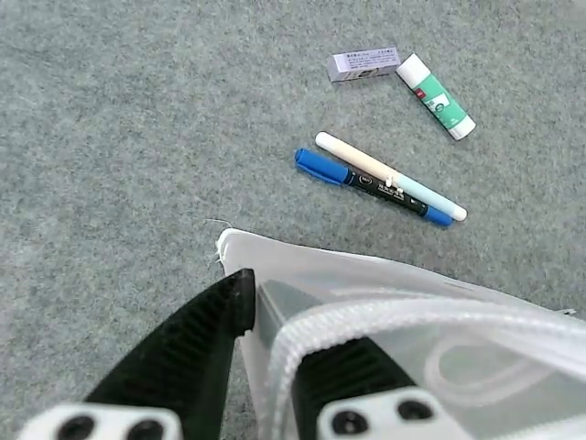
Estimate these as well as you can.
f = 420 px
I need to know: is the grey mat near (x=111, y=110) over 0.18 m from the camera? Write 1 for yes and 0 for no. 1
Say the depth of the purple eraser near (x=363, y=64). ~0.303 m
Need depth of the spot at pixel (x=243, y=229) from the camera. ~0.271 m
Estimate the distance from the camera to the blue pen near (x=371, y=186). ~0.297 m
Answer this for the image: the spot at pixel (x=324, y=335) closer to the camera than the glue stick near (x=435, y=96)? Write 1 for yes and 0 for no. 1
